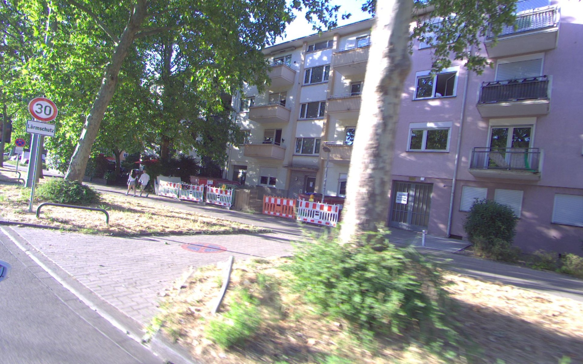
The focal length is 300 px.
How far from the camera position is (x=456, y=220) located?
1474 cm

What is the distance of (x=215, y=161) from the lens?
22405mm

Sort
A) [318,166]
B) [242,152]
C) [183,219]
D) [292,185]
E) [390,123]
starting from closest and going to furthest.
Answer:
[390,123]
[183,219]
[318,166]
[292,185]
[242,152]

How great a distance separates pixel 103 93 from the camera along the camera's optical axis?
10.7 m

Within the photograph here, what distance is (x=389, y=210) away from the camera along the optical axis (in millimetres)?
3751

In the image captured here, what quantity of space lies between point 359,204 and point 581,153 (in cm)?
1374

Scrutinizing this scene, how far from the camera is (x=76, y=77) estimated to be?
9955mm

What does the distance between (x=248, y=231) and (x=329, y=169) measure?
1104cm

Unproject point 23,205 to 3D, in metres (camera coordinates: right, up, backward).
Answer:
(-7.95, -0.44, -8.85)

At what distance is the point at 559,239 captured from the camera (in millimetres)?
12286

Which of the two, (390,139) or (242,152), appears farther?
(242,152)

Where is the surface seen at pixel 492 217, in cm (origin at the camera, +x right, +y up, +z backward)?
(783, -103, -1176)

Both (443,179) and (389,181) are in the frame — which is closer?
(389,181)

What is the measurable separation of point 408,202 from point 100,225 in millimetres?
14486

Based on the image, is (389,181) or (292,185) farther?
(292,185)

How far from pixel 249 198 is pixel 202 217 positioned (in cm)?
573

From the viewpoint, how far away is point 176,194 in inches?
858

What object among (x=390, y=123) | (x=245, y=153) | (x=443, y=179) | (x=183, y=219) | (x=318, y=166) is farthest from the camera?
(x=245, y=153)

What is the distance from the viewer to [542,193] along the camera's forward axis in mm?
12776

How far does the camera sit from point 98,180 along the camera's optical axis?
2726 centimetres

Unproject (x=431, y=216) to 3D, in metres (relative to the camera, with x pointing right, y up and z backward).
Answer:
(7.16, -1.30, -15.49)

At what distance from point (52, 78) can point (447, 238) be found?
1754 cm

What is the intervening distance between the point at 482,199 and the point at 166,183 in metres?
18.5
